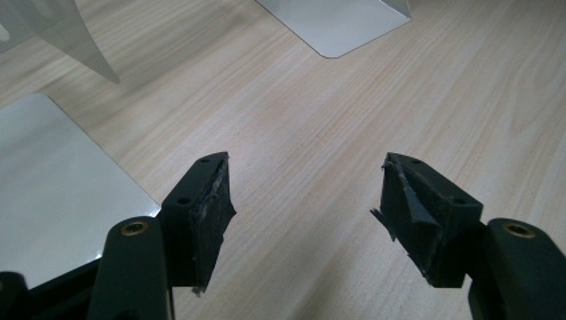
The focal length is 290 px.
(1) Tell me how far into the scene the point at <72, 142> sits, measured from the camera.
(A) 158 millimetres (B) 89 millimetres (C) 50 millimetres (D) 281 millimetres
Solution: A
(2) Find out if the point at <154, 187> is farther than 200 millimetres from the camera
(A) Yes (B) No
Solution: B
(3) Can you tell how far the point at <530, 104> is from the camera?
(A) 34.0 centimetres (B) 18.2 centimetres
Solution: B
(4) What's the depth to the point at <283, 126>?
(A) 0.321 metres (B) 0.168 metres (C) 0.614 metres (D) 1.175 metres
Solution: B
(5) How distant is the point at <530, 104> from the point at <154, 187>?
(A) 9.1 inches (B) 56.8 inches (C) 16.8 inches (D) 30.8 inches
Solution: A
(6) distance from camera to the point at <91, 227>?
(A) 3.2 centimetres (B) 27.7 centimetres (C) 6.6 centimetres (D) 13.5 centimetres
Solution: D
